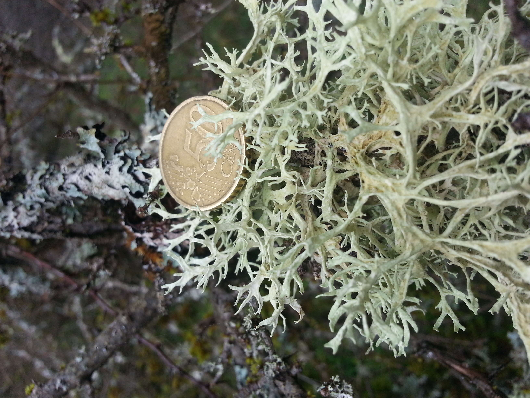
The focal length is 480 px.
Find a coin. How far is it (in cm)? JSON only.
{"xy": [194, 159], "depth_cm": 10.4}
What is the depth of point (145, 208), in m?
0.110
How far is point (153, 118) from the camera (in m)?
0.124
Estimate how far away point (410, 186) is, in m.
0.084
